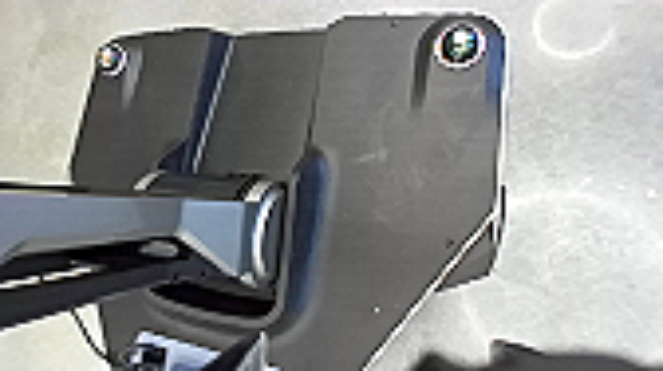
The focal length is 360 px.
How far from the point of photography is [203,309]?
0.430 metres

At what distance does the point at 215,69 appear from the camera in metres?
0.557

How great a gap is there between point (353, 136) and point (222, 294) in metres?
0.266

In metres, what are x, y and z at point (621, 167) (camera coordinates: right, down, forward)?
(0.497, -0.030, 0.608)

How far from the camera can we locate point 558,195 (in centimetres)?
63.2

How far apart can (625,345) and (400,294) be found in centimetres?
48.3

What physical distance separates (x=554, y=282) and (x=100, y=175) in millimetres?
779

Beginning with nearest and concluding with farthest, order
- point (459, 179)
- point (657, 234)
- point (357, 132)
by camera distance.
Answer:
point (459, 179) → point (357, 132) → point (657, 234)

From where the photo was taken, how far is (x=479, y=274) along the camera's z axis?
444 millimetres

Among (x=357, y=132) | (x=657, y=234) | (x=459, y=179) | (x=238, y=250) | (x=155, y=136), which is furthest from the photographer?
(x=657, y=234)

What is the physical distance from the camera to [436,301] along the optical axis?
67.2 centimetres

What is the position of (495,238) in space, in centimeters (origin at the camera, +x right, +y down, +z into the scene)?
(17.9, 5.9, 38.9)

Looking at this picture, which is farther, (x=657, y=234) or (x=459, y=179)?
(x=657, y=234)

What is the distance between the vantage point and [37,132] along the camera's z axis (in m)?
1.008

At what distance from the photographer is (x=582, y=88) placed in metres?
0.630

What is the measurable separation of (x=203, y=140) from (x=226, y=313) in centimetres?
26.0

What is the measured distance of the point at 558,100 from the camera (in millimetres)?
639

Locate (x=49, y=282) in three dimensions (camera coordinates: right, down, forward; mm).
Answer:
(-169, 59, 214)

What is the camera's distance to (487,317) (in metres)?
0.649

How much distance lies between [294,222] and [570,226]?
513 millimetres

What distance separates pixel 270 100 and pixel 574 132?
20.90 inches

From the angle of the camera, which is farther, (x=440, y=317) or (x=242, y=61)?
(x=440, y=317)
